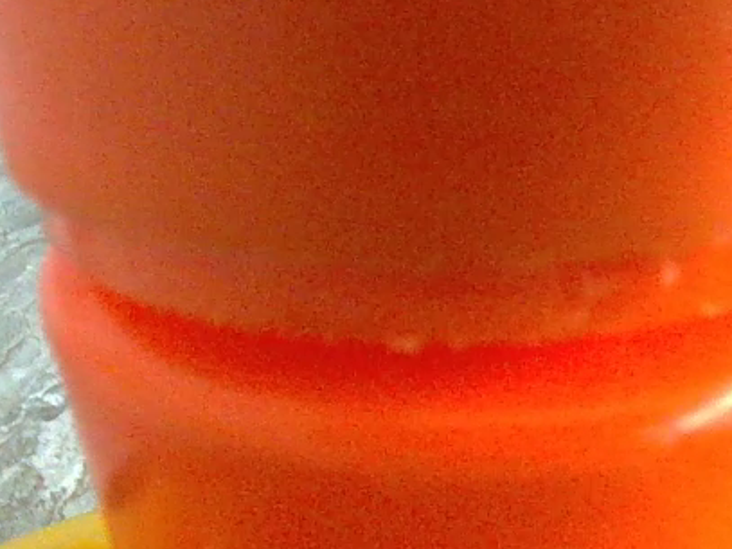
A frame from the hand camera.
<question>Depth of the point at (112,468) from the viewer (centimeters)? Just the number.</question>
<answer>5.7</answer>
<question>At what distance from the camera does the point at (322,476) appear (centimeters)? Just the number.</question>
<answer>4.7</answer>
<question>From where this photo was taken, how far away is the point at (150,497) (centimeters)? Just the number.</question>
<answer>5.5</answer>
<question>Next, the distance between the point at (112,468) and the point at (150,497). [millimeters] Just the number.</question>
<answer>4</answer>
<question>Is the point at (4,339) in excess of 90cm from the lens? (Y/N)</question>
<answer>N</answer>
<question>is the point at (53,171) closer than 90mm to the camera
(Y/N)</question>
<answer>Y</answer>
